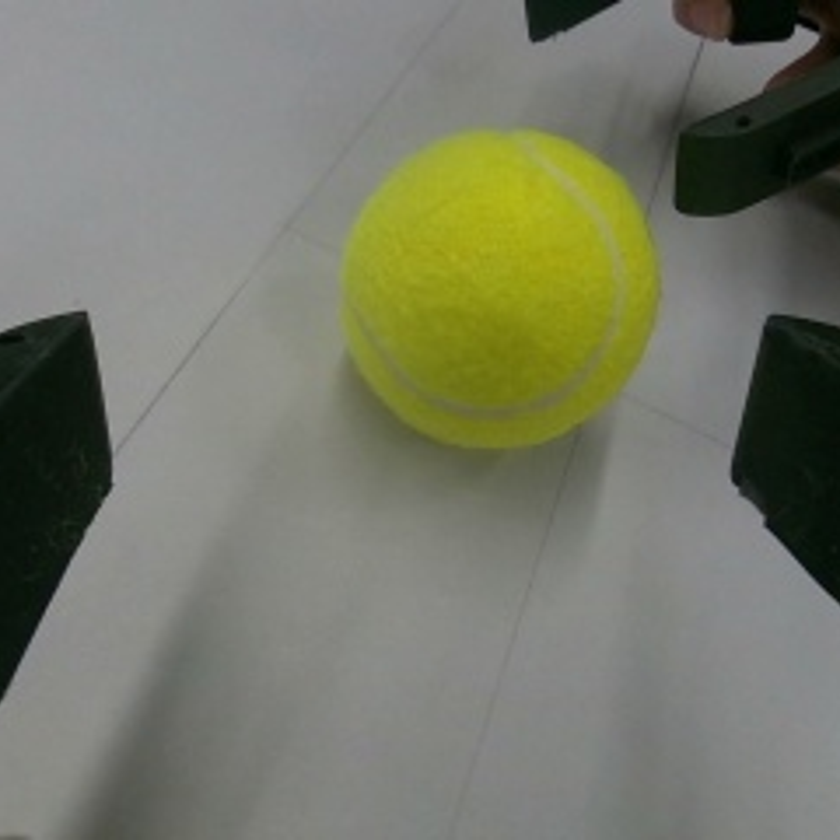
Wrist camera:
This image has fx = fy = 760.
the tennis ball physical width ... 2.4 inches.
